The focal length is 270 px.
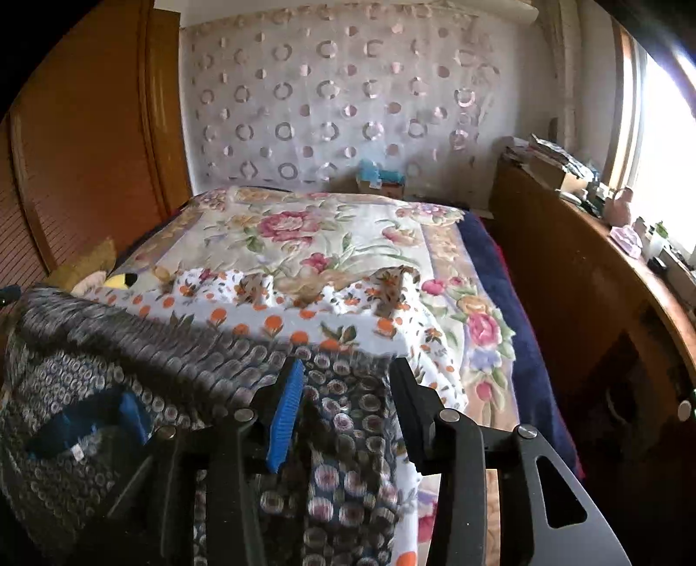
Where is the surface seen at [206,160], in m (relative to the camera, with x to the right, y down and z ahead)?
(-1.118, -1.041, 1.692)

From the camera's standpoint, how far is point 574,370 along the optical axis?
2.768 feet

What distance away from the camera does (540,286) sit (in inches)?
44.36

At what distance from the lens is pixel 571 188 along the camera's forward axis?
42.35 inches

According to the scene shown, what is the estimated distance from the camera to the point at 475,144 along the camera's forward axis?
5.084 feet

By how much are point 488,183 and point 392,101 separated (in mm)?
900

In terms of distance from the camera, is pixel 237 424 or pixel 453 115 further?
pixel 453 115

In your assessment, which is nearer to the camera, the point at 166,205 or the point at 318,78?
the point at 166,205

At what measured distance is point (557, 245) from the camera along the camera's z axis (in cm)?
100.1

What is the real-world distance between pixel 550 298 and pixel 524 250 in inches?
13.55

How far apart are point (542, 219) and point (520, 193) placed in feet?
0.91

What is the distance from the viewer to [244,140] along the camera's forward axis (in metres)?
1.62

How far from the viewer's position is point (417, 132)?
5.100 ft

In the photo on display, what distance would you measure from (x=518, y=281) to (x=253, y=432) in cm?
158.5

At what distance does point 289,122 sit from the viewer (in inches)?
61.02

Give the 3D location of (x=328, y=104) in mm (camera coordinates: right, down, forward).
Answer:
(-151, -1260, 1470)

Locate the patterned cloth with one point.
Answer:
(131,348)

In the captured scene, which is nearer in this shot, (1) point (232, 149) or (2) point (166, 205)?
(2) point (166, 205)
